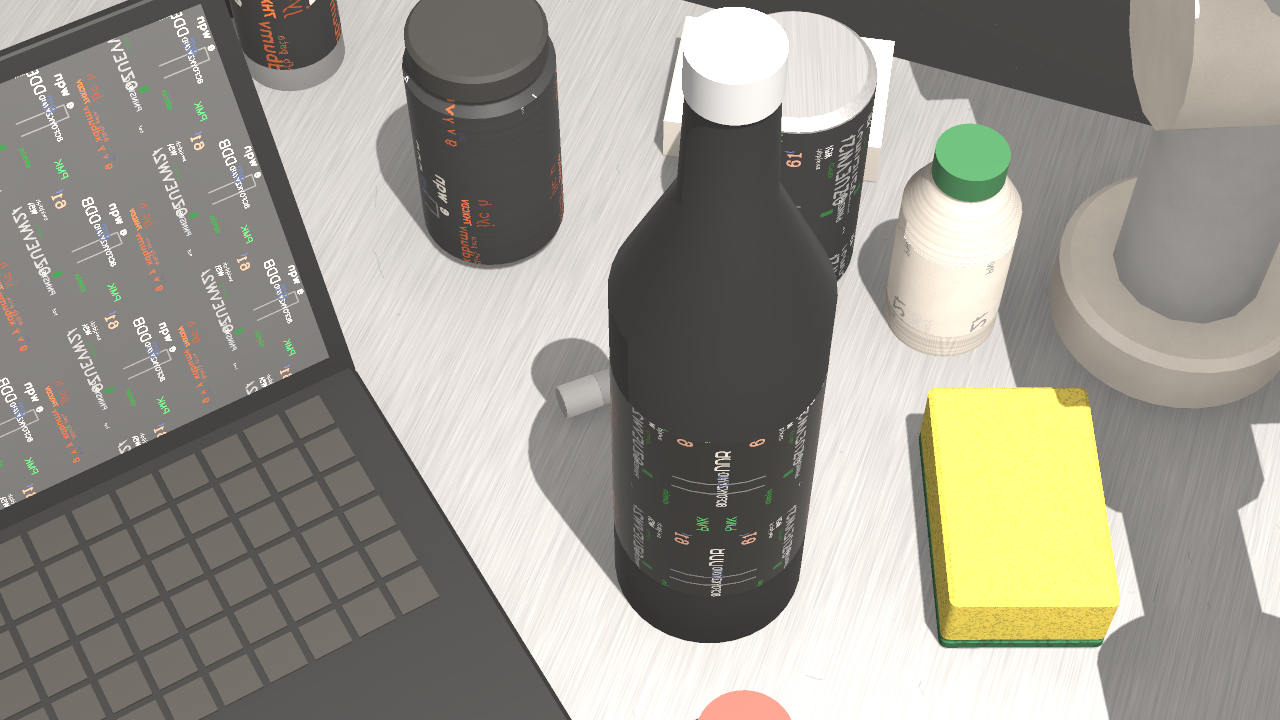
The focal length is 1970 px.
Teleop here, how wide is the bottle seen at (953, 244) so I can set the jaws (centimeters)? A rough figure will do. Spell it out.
five centimetres
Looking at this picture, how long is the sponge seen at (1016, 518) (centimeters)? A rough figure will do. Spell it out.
eleven centimetres
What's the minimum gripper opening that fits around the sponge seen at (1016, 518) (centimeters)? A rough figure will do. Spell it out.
seven centimetres
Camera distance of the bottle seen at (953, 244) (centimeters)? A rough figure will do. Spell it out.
eighty centimetres
